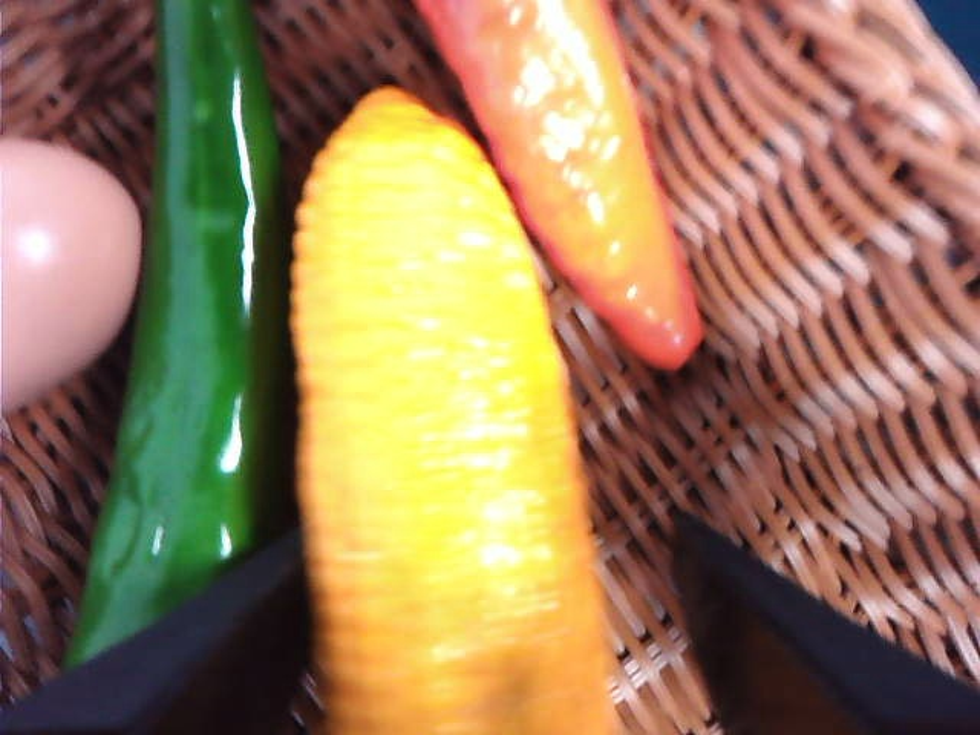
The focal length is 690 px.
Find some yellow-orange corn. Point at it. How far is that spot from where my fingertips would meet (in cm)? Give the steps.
Where the fingertips would meet: pixel (507, 535), depth ≈ 12.3 cm
Yellow-orange corn: pixel (437, 461), depth ≈ 9.9 cm
Ahead = object depth − fingertip depth = 9.9 − 12.3 = -2.4 cm
Right of the fingertips ≈ -1.0 cm
Down from the fingertips ≈ -1.6 cm
Straight-line distance = √(ahead² + right² + down²) = √((-2.4)² + (-1.0)² + (-1.6)²) = 3.1 cm
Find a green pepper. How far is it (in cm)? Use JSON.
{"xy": [192, 339], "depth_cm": 11.9}
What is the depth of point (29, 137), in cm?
14.6
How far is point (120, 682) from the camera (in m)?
0.074
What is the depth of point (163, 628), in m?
0.085
